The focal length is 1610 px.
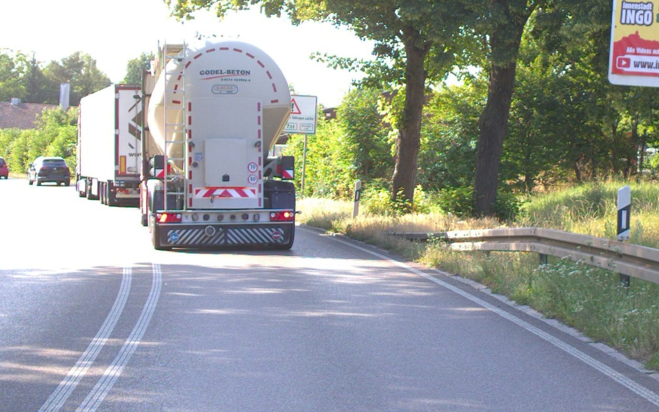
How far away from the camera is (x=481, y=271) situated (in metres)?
21.9

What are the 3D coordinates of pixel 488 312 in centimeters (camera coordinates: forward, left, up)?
(1729, -171, -113)

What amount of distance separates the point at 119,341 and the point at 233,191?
547 inches

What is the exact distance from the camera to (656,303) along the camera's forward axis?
1489 cm

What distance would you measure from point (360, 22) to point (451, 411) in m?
20.7

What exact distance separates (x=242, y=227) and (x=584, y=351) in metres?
15.1

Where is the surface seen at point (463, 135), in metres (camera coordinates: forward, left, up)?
(48.98, -4.09, 2.14)

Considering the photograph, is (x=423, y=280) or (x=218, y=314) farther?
(x=423, y=280)

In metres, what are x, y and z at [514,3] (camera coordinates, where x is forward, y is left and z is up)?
(33.15, -3.83, 4.14)

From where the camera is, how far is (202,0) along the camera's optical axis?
3660cm

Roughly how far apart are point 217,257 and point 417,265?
3.54 metres

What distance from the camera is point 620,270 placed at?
16.2 metres

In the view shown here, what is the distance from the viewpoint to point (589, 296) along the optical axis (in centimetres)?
1546

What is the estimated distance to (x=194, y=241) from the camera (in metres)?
28.0

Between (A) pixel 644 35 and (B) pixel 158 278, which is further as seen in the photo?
(A) pixel 644 35

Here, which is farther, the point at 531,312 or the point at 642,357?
the point at 531,312

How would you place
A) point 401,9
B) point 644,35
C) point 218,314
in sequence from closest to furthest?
1. point 218,314
2. point 644,35
3. point 401,9

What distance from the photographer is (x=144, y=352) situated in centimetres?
1330

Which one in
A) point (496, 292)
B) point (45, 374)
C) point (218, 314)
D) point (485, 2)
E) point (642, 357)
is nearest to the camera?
point (45, 374)

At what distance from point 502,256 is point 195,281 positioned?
4.64 m

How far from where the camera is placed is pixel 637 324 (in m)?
14.0

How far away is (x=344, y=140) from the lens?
2208 inches

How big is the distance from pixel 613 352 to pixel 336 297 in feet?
19.3
